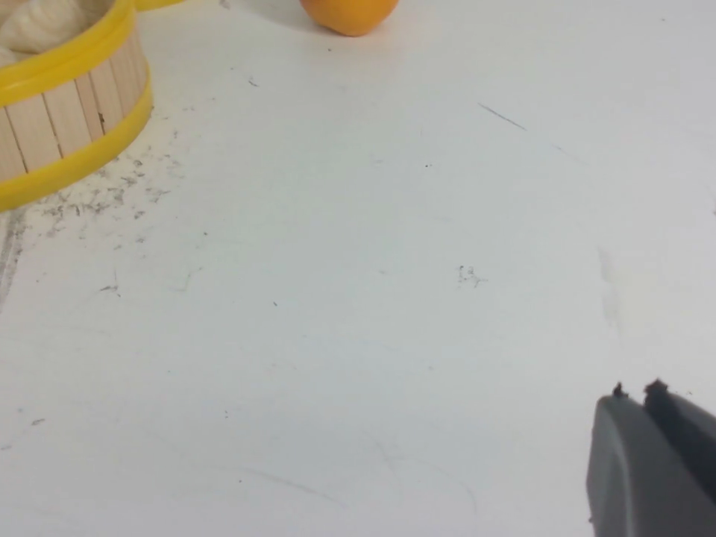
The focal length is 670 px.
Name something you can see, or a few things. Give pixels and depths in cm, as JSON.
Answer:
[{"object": "dumplings", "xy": [42, 23], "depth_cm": 39.8}]

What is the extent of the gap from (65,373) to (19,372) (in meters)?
0.02

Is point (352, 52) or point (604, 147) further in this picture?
point (352, 52)

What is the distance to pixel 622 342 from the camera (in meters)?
0.29

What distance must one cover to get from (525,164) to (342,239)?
0.12 metres

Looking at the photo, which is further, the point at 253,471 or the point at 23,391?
the point at 23,391

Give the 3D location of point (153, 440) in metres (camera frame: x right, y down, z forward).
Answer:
(-0.074, 0.062, 0.246)

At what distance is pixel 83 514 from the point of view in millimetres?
224

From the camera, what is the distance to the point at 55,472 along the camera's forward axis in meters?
0.24

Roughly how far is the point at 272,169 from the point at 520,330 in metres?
0.17

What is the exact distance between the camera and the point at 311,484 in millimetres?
234

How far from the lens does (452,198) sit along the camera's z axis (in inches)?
14.12

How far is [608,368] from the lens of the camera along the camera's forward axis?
275mm

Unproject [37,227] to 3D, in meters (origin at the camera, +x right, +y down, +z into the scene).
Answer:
(-0.154, -0.020, 0.332)

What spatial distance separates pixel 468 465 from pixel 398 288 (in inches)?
3.68

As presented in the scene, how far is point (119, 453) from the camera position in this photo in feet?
0.79

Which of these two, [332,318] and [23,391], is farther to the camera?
[332,318]

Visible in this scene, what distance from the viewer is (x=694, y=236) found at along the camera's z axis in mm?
340
